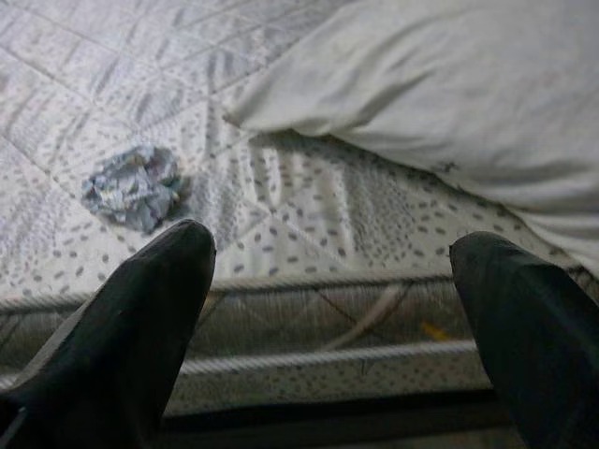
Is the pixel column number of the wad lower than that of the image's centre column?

yes

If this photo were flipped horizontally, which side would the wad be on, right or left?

right

